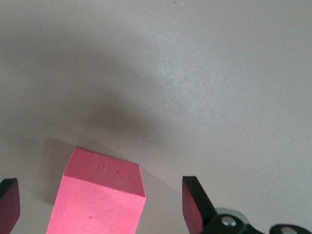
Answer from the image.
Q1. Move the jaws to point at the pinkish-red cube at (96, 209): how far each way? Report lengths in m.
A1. 0.005 metres left, 0.033 metres down

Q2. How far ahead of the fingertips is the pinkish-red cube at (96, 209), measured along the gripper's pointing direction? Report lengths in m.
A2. ~0.025 metres

